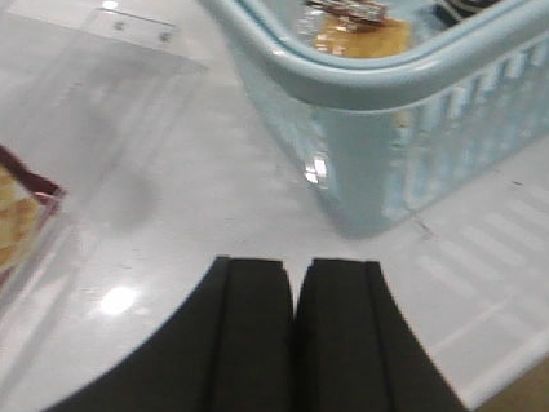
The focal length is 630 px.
### Find the distance between the spot at pixel <508, 220> and the camera. [cm]
41.5 centimeters

### How far apart are the spot at pixel <394, 109> and the spot at pixel <26, 326> in real space, point to point? [cm]
28.3 centimeters

### what is distance of the spot at pixel <29, 16> to the camera
[cm]
59.4 centimeters

### Give me the range from the camera to the spot at pixel <470, 10>. [cm]
47.7 centimeters

### How far is the spot at pixel <10, 339> from where the picture was taken? [cm]
41.9 centimeters

